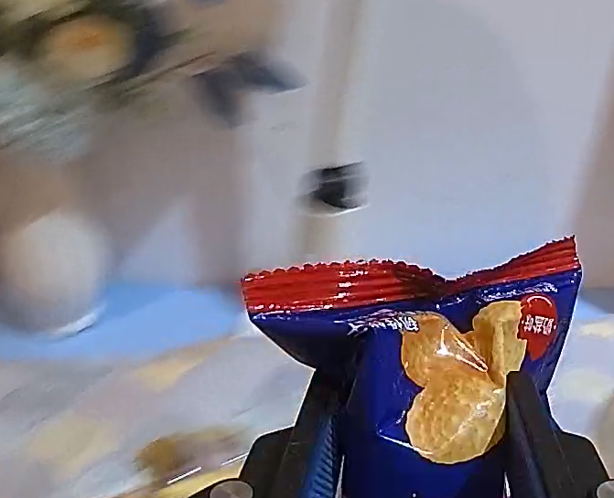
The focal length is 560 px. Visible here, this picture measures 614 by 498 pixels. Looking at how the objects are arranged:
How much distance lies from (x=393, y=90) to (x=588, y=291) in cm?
32.2

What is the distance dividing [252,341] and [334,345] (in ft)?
1.02

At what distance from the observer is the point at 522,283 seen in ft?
0.42

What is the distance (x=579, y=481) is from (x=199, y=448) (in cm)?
29.4

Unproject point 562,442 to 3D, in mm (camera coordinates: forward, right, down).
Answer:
(89, 44, 35)

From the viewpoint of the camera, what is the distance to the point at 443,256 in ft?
1.77

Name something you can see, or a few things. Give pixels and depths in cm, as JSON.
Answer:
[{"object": "blue biscuit packet", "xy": [436, 418], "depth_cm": 10.6}]

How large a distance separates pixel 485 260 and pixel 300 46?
281 mm

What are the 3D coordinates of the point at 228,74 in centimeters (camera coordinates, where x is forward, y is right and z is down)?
(41.4, -6.3, -13.1)

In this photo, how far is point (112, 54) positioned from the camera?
0.34 metres

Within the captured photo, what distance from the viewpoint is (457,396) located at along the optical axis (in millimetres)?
107

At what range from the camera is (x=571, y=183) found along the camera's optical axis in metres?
0.51

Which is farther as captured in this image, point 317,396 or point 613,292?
point 613,292

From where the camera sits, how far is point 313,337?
0.12 metres

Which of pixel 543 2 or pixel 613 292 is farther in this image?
pixel 613 292

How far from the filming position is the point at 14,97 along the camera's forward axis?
32.5 centimetres

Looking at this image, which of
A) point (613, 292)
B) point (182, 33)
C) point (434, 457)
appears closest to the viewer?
point (434, 457)

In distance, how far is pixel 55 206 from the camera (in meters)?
0.40
